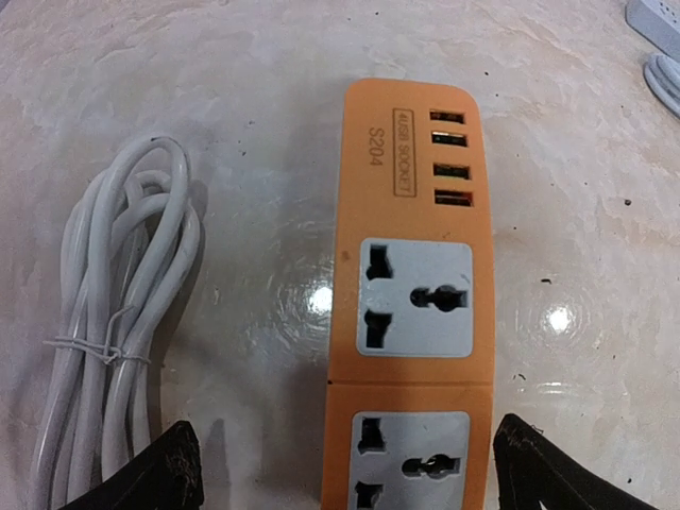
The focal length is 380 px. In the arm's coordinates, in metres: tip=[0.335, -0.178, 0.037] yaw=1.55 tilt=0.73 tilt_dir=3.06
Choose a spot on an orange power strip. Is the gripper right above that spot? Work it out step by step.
Orange power strip: pixel (409, 404)
Going straight down, the gripper lands at: (345, 440)
Error right in the image ≈ 0.018 m
Error up in the image ≈ 0.009 m
Image right, in the arm's axes = (cos(yaw), sin(yaw)) = (cos(1.55), sin(1.55)) = (0.021, 1.000)
Image up, in the arm's axes = (-sin(yaw), cos(yaw)) = (-1.000, 0.021)
Move = error right * image right + error up * image up = 0.018 * (0.021, 1.000) + 0.009 * (-1.000, 0.021) = (-0.009, 0.018) m
New position = tip + move = (0.335, -0.178) + (-0.009, 0.018) = (0.326, -0.160) m
Length of the move = sqrt((-0.009)^2 + 0.018^2) = 0.02012 m
Lined up (within 0.02 m)? 0.02012 >= 0.02, so no
